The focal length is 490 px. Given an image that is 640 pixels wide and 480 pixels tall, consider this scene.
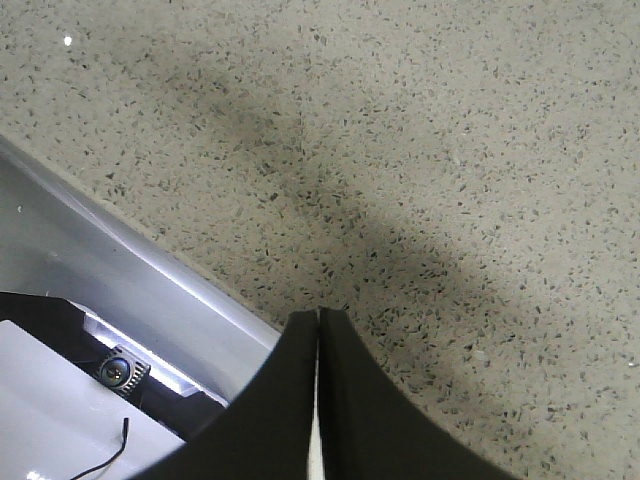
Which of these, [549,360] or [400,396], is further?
[549,360]

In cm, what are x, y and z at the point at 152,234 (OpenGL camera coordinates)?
(-6.5, -0.2, -19.4)

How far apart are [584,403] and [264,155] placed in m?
0.16

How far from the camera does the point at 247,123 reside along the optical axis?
21.3cm

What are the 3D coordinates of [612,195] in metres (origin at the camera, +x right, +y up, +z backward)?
(0.130, 0.014, -0.219)

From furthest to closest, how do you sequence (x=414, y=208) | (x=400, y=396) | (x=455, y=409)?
(x=414, y=208) → (x=455, y=409) → (x=400, y=396)

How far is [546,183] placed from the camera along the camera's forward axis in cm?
21.8

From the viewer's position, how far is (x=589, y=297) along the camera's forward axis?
0.667 ft

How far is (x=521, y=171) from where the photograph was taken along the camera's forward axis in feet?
0.72

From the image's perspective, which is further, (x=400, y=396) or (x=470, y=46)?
(x=470, y=46)

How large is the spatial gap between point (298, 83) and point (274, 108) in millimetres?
17

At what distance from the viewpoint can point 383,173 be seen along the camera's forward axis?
21.1 centimetres

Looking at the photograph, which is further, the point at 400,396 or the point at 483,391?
the point at 483,391

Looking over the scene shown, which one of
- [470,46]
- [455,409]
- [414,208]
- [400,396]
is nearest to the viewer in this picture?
[400,396]

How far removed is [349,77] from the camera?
224mm

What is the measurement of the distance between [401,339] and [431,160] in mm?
79

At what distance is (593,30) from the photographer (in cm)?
24.5

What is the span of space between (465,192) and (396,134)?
39 millimetres

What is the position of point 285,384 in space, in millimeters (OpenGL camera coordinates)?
(-5, -26, -81)

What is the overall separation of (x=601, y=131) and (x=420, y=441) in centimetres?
21.7

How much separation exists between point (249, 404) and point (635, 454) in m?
0.18

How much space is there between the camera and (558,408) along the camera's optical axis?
18.9 cm

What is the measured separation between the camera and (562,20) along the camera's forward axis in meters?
0.24
